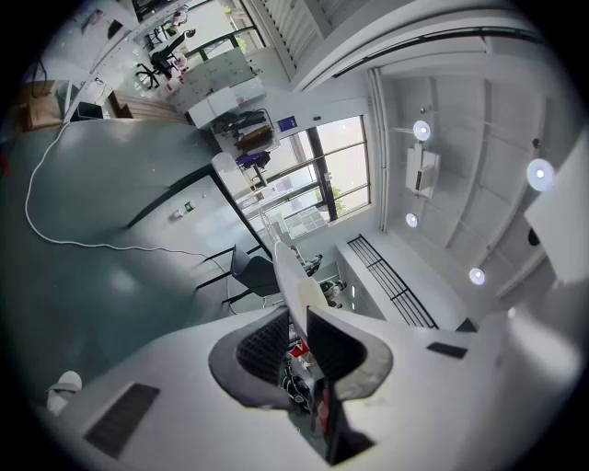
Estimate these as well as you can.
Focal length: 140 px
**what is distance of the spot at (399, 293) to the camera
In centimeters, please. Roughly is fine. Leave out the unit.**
411

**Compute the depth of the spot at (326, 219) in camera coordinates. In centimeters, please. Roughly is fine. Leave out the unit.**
586

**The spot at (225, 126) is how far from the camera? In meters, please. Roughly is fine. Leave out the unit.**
2.46

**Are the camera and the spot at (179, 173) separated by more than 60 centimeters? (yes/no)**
yes

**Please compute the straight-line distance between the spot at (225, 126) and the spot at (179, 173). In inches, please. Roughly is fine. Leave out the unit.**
81

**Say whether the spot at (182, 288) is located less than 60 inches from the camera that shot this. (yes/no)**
yes

